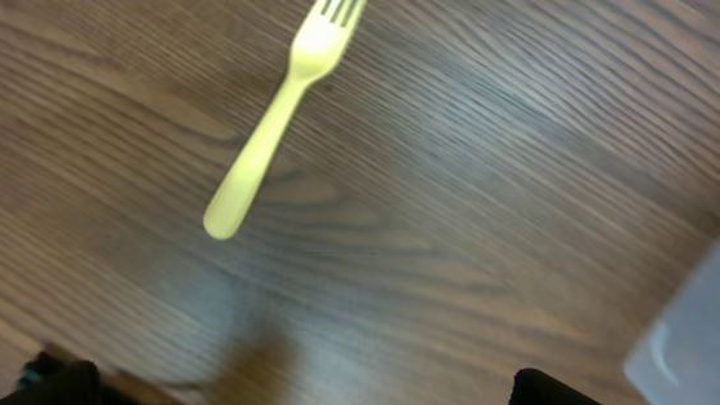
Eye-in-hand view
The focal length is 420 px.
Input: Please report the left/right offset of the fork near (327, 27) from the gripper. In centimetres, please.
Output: right 1 centimetre
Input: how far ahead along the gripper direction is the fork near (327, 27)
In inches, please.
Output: about 7 inches
